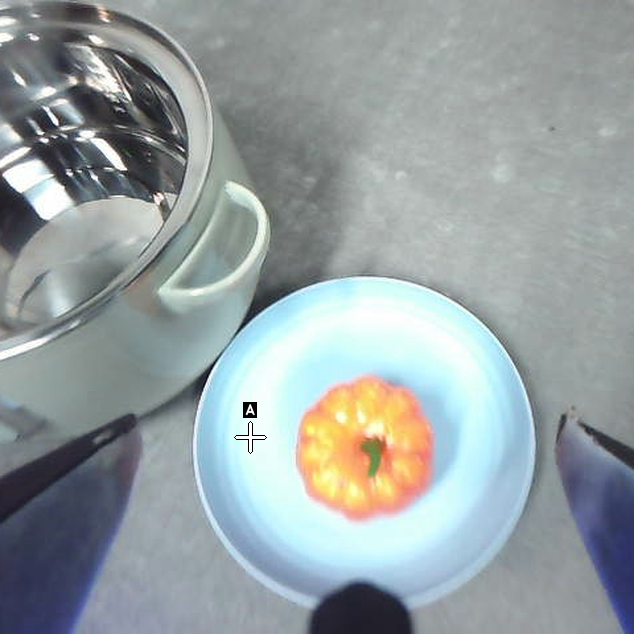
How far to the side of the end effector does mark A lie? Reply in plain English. For mark A: 2.5 inches to the left.
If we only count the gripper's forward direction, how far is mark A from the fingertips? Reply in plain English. Approx. 8.1 inches.
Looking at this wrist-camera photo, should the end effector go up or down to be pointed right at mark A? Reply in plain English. Shift down, then it points at mark A.
